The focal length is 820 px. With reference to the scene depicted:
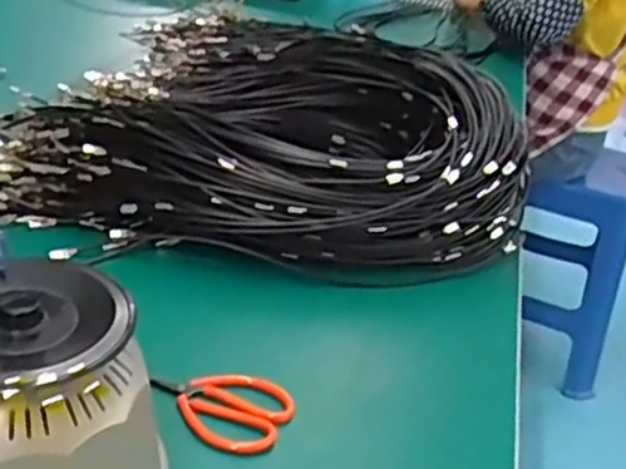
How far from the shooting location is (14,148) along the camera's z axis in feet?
2.786

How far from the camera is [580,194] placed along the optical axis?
1.779 meters

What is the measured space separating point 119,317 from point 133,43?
3.277 ft

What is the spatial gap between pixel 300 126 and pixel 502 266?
327 millimetres

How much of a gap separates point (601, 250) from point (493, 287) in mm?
1105

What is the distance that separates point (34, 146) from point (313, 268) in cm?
32.2

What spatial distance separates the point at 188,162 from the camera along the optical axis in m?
0.783

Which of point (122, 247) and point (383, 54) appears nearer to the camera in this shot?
point (122, 247)

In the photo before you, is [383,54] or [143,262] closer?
[143,262]

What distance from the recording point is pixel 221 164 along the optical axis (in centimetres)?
77.5

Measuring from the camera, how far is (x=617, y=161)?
1.809 metres

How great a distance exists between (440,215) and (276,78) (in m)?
0.326

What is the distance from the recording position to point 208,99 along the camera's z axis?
103.0 centimetres

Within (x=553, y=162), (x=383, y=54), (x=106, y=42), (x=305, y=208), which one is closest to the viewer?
(x=305, y=208)

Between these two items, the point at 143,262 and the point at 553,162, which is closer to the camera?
the point at 143,262

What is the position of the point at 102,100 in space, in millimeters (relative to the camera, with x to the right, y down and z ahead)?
(-222, -141, 862)

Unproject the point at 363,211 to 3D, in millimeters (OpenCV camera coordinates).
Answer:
(47, -22, 775)

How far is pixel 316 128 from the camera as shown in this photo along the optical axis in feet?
3.389

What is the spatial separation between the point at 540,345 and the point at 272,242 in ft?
4.186

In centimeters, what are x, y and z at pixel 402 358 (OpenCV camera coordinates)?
(7.5, 10.5, 69.8)

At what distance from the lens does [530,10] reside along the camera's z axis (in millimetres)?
1553

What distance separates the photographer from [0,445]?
0.395 meters

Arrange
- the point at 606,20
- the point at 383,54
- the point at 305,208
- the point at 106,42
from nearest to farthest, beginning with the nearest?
1. the point at 305,208
2. the point at 383,54
3. the point at 106,42
4. the point at 606,20
